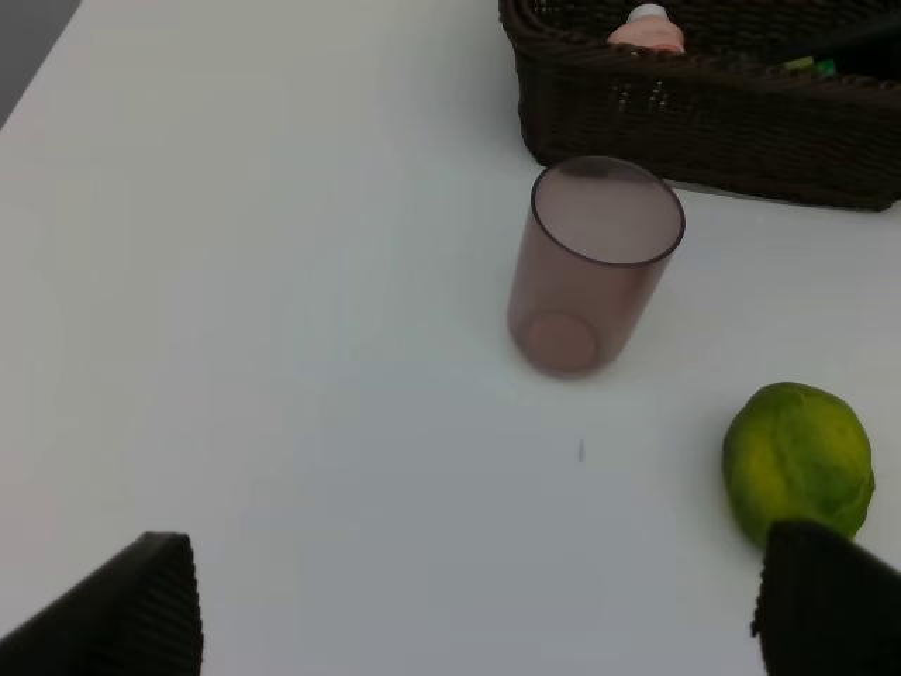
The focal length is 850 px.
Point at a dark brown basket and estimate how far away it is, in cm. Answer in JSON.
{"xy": [706, 116], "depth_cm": 47.4}
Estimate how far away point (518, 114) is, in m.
0.526
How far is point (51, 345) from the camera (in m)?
0.415
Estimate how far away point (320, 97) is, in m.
0.542
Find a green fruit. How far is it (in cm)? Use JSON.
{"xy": [796, 447], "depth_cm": 36.3}
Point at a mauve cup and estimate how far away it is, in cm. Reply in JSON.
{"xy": [606, 226], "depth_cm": 40.6}
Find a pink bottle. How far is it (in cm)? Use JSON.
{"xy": [649, 27], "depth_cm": 53.6}
